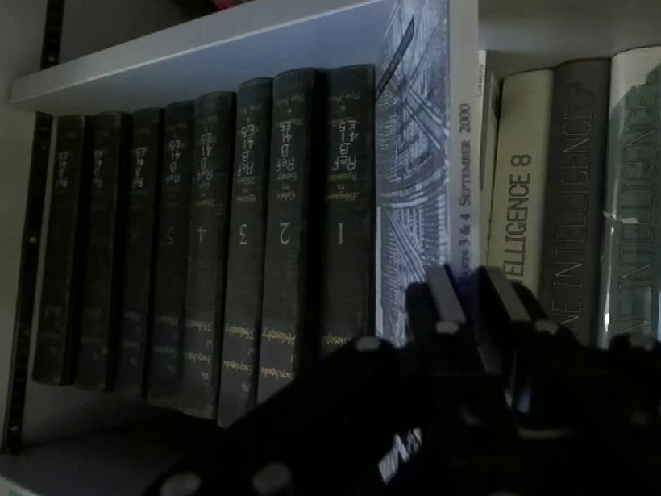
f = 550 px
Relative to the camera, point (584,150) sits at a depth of 0.363 m.
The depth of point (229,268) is 0.465 m.
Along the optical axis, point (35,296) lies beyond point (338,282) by 0.203 m.
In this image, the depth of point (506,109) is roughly 0.407 m.
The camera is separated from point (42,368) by 0.594 m.
